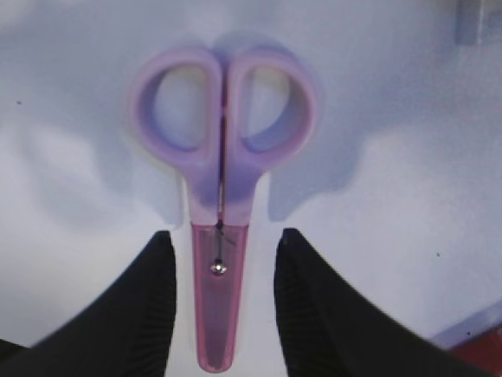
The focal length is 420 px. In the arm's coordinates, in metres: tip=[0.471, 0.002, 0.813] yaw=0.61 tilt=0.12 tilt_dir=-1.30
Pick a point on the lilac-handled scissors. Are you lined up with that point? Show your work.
Lilac-handled scissors: at (224, 169)
Spot straight below the gripper: (223, 210)
Gap right in the image: about 0.000 m
Gap up in the image: about 0.014 m
Image right, in the arm's axes = (cos(yaw), sin(yaw)) = (cos(0.61), sin(0.61)) = (0.820, 0.573)
Image up, in the arm's axes = (-sin(yaw), cos(yaw)) = (-0.573, 0.820)
Move = gap right * image right + gap up * image up = 0.000 * (0.820, 0.573) + 0.014 * (-0.573, 0.820) = (-0.008, 0.011) m
New position = tip + move = (0.471, 0.002) + (-0.008, 0.011) = (0.463, 0.013) m
Distance to move = sqrt((-0.008)^2 + 0.011^2) = 0.014 m
Lined up (within 0.02 m)? 0.014 < 0.02, so yes
